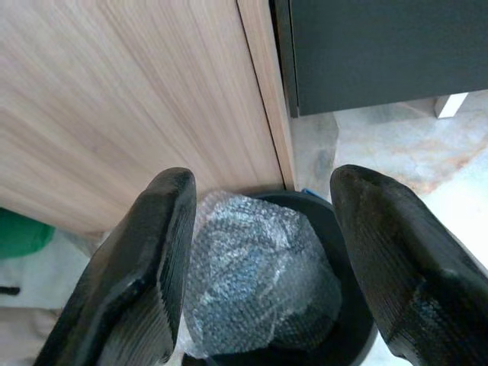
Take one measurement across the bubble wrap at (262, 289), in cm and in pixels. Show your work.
Physical size: about 22.4 cm
Endpoints: (262, 200), (262, 347)
Size in the image = 347 - 200 = 147 px
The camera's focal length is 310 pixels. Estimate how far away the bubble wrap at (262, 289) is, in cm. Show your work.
Distance from the camera = focal length * physical size / size in the image = 310 * 22.4 / 147 = 47.2 cm
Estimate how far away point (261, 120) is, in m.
0.35
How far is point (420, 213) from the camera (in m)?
0.07
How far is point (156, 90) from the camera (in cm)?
29.9
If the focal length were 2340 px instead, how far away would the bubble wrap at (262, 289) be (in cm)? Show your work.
Distance from the camera = focal length * physical size / size in the image = 2340 * 22.4 / 147 = 356.6 cm
